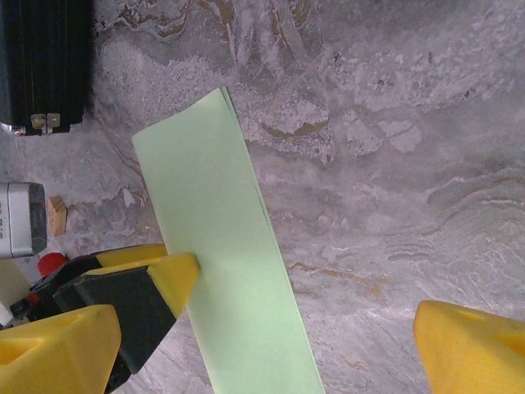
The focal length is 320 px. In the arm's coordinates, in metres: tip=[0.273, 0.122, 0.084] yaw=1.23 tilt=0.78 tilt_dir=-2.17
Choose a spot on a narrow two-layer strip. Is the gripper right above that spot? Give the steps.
Narrow two-layer strip: at (225, 246)
Going straight down, the gripper lands at: (375, 245)
Offset right in the picture: about -0.102 m
Offset up in the picture: about -0.029 m
Picture right, in the arm's axes = (cos(yaw), sin(yaw)) = (cos(1.23), sin(1.23)) = (0.334, 0.942)
Picture up, in the arm's axes = (-sin(yaw), cos(yaw)) = (-0.942, 0.334)
Move = offset right * picture right + offset up * picture up = -0.102 * (0.334, 0.942) + (-0.029) * (-0.942, 0.334) = (-0.007, -0.106) m
New position = tip + move = (0.273, 0.122) + (-0.007, -0.106) = (0.266, 0.016) m
Distance to move = sqrt((-0.007)^2 + (-0.106)^2) = 0.106 m
Lined up (within 0.02 m)? 0.106 >= 0.02, so no
